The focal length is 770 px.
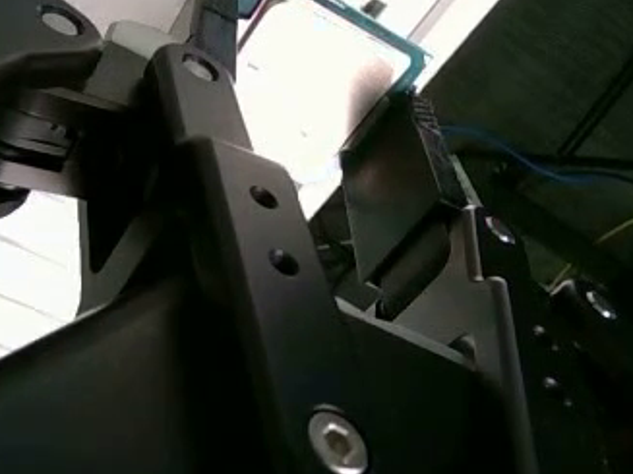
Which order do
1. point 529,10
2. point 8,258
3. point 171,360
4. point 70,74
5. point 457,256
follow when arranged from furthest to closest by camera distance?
1. point 529,10
2. point 8,258
3. point 457,256
4. point 70,74
5. point 171,360

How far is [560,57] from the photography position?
125.0cm

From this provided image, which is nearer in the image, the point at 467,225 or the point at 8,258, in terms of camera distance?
the point at 467,225

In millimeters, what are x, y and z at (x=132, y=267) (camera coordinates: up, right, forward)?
(-4, -23, 96)

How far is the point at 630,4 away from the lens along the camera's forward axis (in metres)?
1.199

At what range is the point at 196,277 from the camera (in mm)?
84

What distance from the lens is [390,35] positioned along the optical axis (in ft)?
0.482

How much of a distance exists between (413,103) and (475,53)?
3.732 ft

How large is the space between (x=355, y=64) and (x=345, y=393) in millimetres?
90

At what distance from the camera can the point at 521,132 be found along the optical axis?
133.6 centimetres

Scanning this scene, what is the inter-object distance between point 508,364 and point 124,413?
0.048 metres

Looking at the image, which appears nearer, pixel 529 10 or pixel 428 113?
pixel 428 113

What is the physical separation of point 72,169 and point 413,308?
2.24 inches

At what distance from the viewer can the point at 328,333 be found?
0.079 m

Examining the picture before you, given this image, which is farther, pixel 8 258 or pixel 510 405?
pixel 8 258

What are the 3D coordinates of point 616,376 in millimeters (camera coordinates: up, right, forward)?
(-21, 44, 119)

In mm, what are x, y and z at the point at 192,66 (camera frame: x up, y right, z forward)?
(25, -18, 111)

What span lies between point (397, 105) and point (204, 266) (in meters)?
0.083

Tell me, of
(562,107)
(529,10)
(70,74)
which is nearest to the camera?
(70,74)

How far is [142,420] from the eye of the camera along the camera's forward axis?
0.224 feet

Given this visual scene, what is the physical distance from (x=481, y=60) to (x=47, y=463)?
1.257 metres

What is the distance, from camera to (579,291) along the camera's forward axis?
0.426ft

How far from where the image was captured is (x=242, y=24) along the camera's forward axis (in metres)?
0.141
